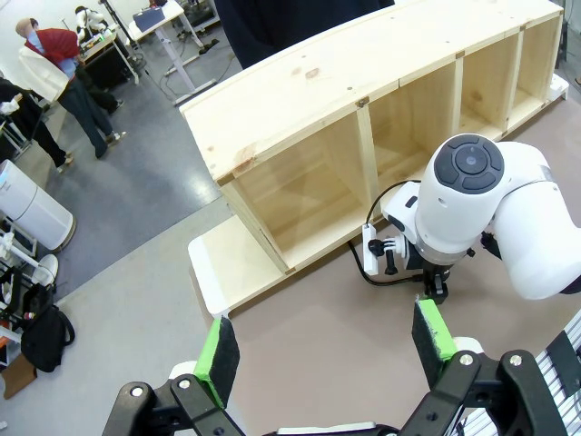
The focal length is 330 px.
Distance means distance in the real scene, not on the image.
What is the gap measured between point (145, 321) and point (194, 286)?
3.829 ft

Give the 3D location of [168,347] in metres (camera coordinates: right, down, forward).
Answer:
(-0.606, 0.619, 1.484)

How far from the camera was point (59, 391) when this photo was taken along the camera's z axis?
1.484 metres

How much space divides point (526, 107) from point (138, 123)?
3.004 m

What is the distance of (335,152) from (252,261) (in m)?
0.263

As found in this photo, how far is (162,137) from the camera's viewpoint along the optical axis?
2477mm

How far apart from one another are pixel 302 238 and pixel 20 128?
121.16 inches

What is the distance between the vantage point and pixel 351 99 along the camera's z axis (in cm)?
38.2

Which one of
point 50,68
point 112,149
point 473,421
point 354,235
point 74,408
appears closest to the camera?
point 473,421

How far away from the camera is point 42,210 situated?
1.914 meters

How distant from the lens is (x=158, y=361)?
4.780ft

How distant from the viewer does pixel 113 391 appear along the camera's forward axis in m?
1.408

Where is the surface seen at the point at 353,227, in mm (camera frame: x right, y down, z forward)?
(117, 9, 602)

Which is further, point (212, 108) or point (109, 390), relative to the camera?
point (109, 390)

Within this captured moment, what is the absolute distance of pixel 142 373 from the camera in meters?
1.437

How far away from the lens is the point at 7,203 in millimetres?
1645

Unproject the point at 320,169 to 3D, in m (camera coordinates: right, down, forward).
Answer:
(0.065, -0.113, 0.689)

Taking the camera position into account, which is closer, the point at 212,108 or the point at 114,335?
the point at 212,108

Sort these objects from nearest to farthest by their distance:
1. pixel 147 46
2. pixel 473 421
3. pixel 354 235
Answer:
pixel 473 421 → pixel 354 235 → pixel 147 46

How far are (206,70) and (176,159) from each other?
127.6 centimetres

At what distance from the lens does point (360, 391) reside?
505mm

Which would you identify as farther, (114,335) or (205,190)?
(205,190)

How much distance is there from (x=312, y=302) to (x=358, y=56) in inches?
17.28
